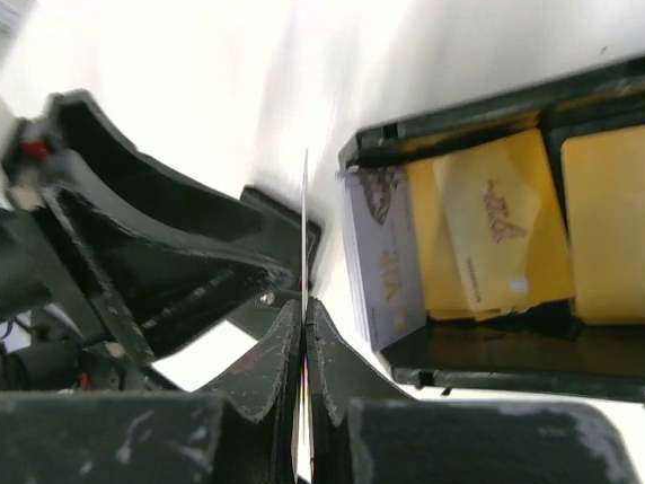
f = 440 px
camera range to the spot at (601, 253) ... 0.205 meters.
deeper of the spot at (415, 85) and the spot at (214, 6) ... The spot at (214, 6).
extra camera distance the spot at (495, 9) compared to the spot at (255, 361) ... 0.141 meters.
sensor-to-spot at (497, 292) distance ... 0.234 meters.
the spot at (562, 190) z-depth ... 0.215 meters.
Distance (the spot at (497, 292), the spot at (415, 85)) ... 0.128 meters.
est. distance the spot at (214, 6) to the spot at (562, 190) ... 0.280 meters.
